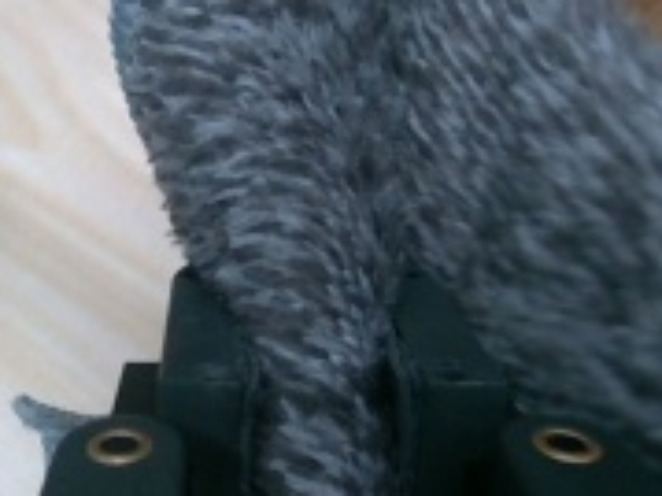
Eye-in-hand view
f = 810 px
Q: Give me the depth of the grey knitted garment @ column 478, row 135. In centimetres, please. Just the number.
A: 11.7
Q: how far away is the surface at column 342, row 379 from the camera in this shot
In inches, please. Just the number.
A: 3.3
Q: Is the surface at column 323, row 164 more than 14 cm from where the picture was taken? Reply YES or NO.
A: NO.
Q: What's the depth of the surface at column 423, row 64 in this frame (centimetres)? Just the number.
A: 12.0
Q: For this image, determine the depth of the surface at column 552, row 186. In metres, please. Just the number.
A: 0.110
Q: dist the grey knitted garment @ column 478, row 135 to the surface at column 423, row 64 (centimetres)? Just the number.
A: 1.3
